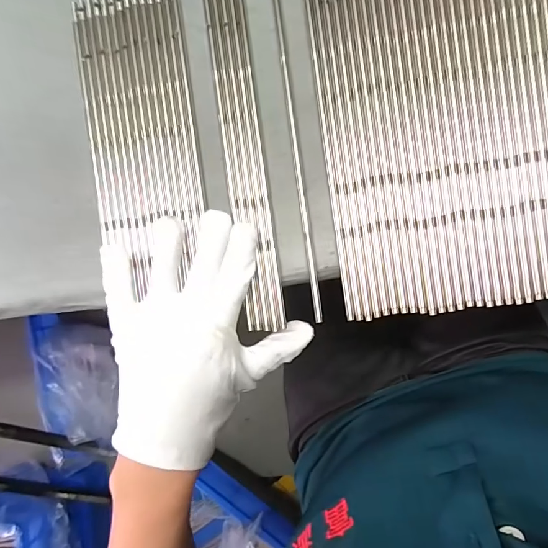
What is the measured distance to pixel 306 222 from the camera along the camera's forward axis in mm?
282

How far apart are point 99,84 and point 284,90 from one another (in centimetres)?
13.8

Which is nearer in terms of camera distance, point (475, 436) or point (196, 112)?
point (475, 436)

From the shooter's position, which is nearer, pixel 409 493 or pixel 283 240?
pixel 409 493

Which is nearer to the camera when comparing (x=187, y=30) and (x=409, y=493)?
(x=409, y=493)

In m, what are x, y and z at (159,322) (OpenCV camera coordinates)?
(-0.075, 0.033, 0.268)

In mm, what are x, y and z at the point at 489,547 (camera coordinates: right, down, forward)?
(95, 121, 162)

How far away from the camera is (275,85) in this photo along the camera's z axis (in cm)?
28.8

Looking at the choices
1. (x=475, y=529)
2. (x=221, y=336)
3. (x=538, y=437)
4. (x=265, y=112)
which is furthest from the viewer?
(x=265, y=112)

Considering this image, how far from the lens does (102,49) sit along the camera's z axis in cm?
31.3

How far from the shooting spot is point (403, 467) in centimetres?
21.5

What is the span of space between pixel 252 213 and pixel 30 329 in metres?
1.021

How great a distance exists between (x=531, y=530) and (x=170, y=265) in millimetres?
251

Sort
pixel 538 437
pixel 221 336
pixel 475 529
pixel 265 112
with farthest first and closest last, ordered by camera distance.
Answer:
pixel 265 112 → pixel 221 336 → pixel 538 437 → pixel 475 529

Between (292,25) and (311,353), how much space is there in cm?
32.0

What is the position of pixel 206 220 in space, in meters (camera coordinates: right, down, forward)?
(-0.046, -0.036, 0.287)

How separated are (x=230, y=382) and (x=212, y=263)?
0.268ft

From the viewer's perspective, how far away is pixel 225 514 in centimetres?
86.0

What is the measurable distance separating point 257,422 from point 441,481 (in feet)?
3.040

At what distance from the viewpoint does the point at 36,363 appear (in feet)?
3.452

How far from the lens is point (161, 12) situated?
12.04 inches

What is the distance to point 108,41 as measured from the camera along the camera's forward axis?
31.2 cm

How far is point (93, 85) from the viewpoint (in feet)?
1.029
